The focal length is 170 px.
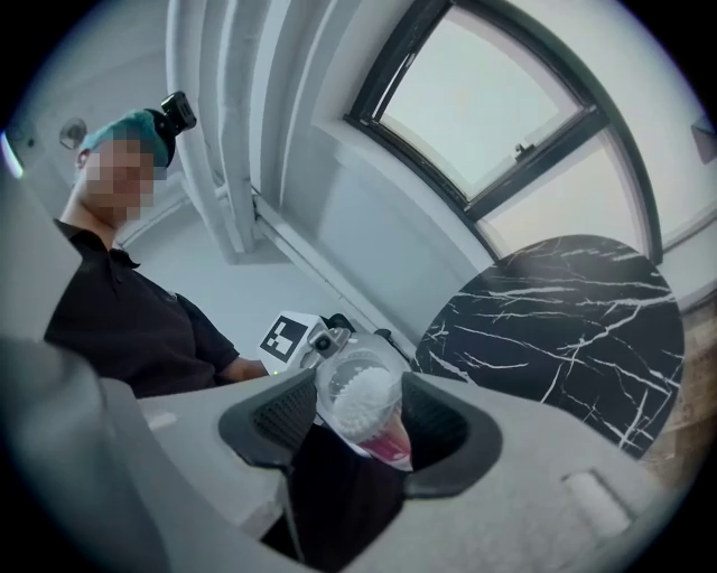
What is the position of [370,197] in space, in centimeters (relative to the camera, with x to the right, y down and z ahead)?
(5.0, -43.7, 74.7)

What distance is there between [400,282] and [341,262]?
483 mm

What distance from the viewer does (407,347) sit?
1095mm

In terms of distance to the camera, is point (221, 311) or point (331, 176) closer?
point (331, 176)

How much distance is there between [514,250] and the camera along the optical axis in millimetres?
769

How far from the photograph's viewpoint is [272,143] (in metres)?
0.75

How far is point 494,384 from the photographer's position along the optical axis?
0.995ft

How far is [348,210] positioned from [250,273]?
1.01 m

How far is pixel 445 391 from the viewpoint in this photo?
0.06 meters

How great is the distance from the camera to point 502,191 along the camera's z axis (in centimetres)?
59.8

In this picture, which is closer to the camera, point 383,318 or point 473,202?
point 473,202

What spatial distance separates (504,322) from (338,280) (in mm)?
887

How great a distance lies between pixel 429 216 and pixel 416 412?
2.386 ft

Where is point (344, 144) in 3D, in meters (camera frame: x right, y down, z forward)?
(-0.067, -0.637, 0.612)

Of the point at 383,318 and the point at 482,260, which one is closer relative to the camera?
the point at 482,260

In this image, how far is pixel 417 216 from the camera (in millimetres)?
676

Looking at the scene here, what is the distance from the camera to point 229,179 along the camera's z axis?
0.68 m
